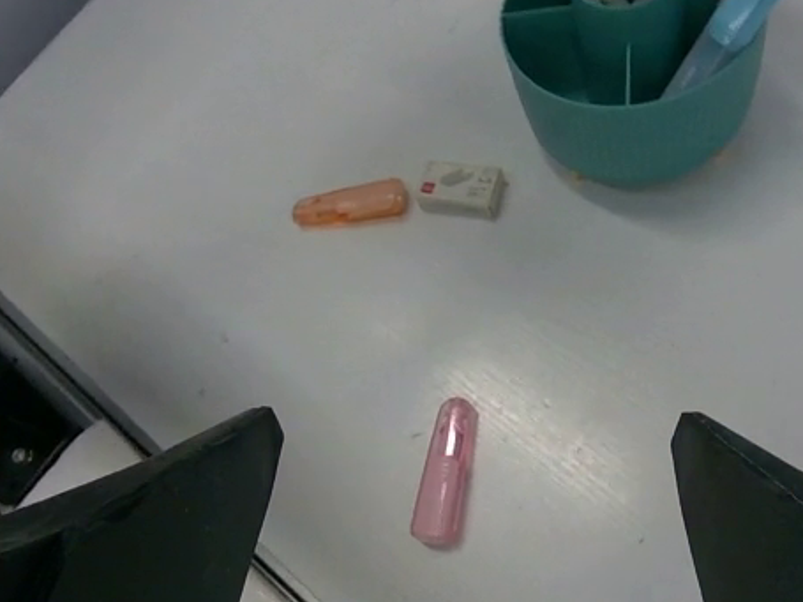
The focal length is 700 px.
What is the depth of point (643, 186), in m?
0.442
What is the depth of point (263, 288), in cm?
48.8
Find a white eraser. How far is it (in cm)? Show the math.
Pixel: (454, 189)
Edges: (420, 185), (502, 193)
Span in the image = √((502 − 420)² + (193 − 185)²) = 82 px
Actual span ≈ 5.6 cm
Distance = focal length × actual span / span in the image = 700 × 5.6 / 82 = 47.8 cm
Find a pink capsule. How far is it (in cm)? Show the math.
Pixel: (438, 511)
Edges: (432, 546), (458, 397)
Span in the image = √((458 − 432)² + (546 − 397)²) = 151 px
Actual span ≈ 8.6 cm
Distance = focal length × actual span / span in the image = 700 × 8.6 / 151 = 39.9 cm
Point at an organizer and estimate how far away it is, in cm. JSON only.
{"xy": [595, 66], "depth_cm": 39.7}
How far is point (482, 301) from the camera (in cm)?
44.2
